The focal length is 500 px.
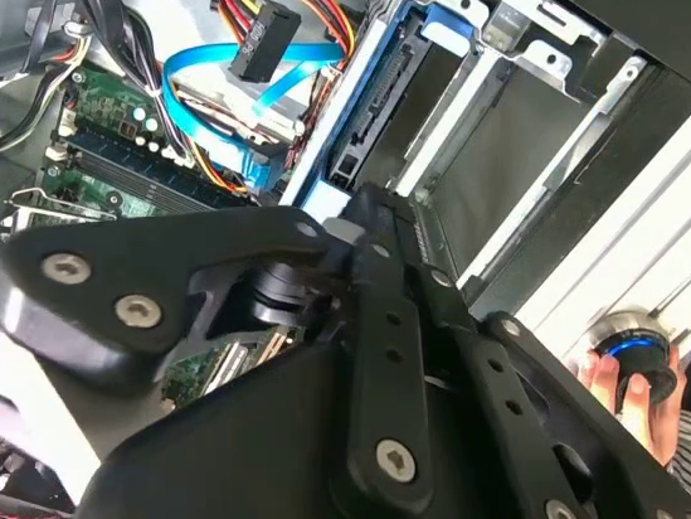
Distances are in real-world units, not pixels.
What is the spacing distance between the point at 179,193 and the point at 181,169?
0.053 ft

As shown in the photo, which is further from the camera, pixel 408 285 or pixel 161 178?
pixel 161 178

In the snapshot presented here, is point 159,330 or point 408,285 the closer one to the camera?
point 159,330

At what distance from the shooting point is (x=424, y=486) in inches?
2.49

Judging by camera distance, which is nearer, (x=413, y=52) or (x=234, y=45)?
(x=413, y=52)

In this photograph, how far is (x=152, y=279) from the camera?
0.08 m

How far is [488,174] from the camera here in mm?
279

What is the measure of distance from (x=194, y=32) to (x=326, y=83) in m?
0.12

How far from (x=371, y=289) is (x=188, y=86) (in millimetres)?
285

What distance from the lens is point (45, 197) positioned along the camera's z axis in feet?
1.10

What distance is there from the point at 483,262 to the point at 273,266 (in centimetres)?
12.0

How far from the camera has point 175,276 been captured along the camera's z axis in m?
0.08

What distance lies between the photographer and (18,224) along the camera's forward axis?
1.101ft

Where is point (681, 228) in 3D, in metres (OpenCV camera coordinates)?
(0.258, -0.024, 0.379)

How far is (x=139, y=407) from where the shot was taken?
0.226 feet

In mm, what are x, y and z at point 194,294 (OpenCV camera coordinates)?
(-27, 6, 89)

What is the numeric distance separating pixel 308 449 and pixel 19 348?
41 millimetres

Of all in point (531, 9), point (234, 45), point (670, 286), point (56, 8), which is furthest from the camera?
point (670, 286)

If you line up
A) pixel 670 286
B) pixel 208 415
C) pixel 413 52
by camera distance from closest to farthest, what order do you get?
pixel 208 415, pixel 413 52, pixel 670 286

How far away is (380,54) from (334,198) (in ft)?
0.18

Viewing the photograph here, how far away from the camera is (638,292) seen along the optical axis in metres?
0.41

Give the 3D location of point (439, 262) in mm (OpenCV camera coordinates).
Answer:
(53, 2, 283)

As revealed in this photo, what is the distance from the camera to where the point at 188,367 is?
0.43 m
